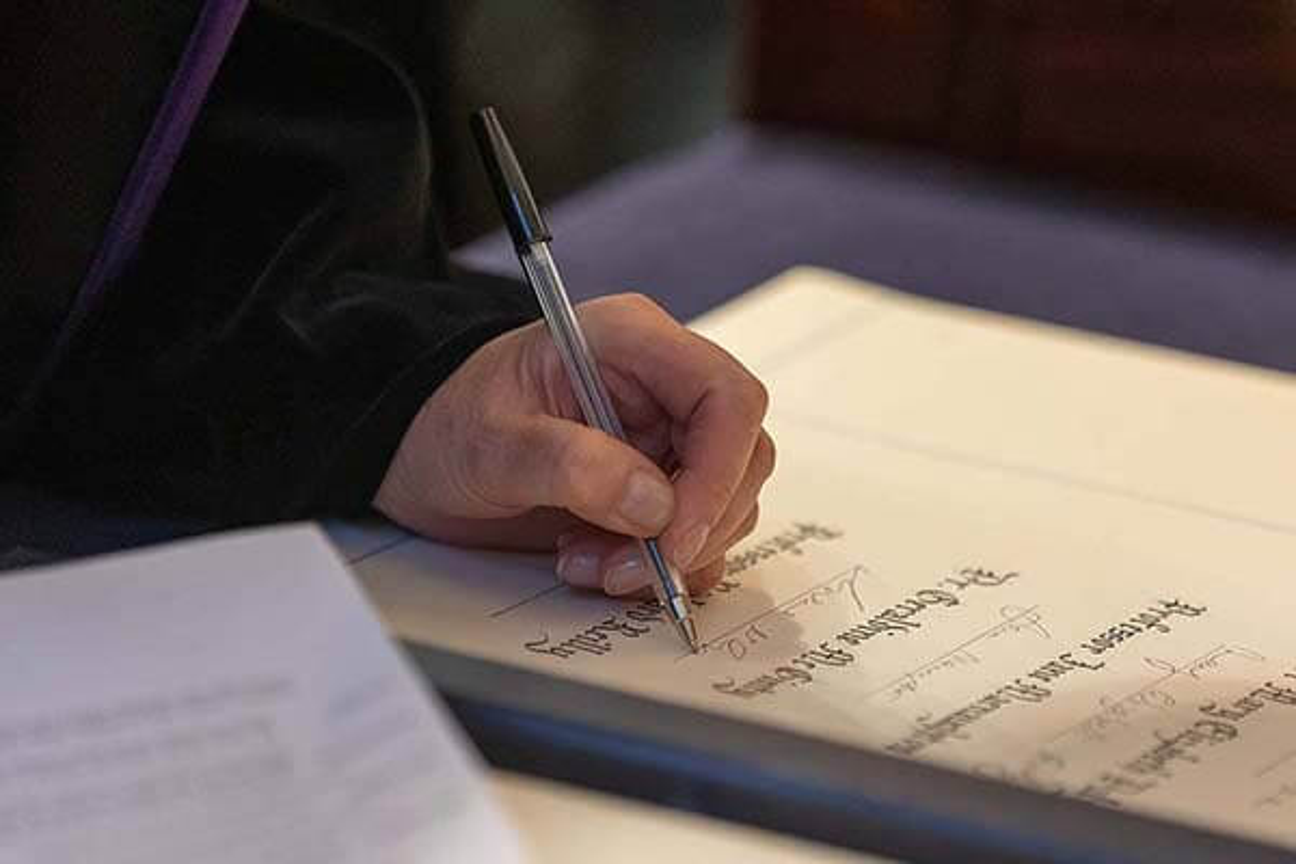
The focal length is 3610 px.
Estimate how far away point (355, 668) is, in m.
0.739
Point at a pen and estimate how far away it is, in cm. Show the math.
Pixel: (564, 329)
Edge pixels: (482, 109), (694, 649)
Apparent span = √((694 - 482)² + (649 - 109)²) = 580 px
Actual span ≈ 14.2 cm
Depth = focal length × actual span / apparent span = 3610 × 14.2 / 580 = 88.4 cm
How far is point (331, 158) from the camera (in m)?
0.948
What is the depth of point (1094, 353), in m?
1.068
